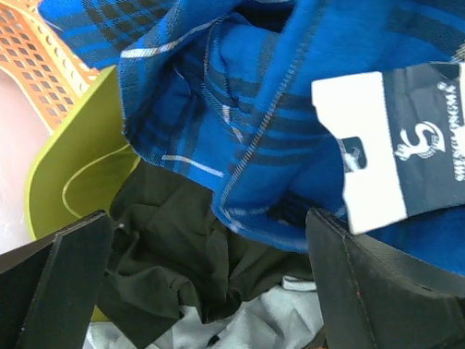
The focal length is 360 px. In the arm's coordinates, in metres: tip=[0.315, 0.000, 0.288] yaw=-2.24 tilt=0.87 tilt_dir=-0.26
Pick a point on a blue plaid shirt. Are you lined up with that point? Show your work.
Blue plaid shirt: at (219, 35)
Spot straight below the gripper: (224, 209)
Error right in the image ≈ -0.003 m
Error up in the image ≈ 0.078 m
Image right, in the arm's axes = (cos(yaw), sin(yaw)) = (cos(-2.24), sin(-2.24)) = (-0.620, -0.784)
Image up, in the arm's axes = (-sin(yaw), cos(yaw)) = (0.784, -0.620)
Move = error right * image right + error up * image up = -0.003 * (-0.620, -0.784) + 0.078 * (0.784, -0.620) = (0.063, -0.046) m
Target = tip + move = (0.315, 0.000) + (0.063, -0.046) = (0.378, -0.046) m
Distance to move = sqrt(0.063^2 + (-0.046)^2) = 0.078 m
Lined up (within 0.02 m)? 0.078 >= 0.02, so no
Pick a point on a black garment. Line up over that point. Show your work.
Black garment: at (176, 257)
Spot straight below the gripper: (224, 209)
Error right in the image ≈ -0.112 m
Error up in the image ≈ -0.079 m
Image right, in the arm's axes = (cos(yaw), sin(yaw)) = (cos(-2.24), sin(-2.24)) = (-0.620, -0.784)
Image up, in the arm's axes = (-sin(yaw), cos(yaw)) = (0.784, -0.620)
Move = error right * image right + error up * image up = -0.112 * (-0.620, -0.784) + (-0.079) * (0.784, -0.620) = (0.008, 0.137) m
Target = tip + move = (0.315, 0.000) + (0.008, 0.137) = (0.323, 0.137) m
Distance to move = sqrt(0.008^2 + 0.137^2) = 0.137 m
Lined up to begin with (within 0.02 m)? 0.137 >= 0.02, so no
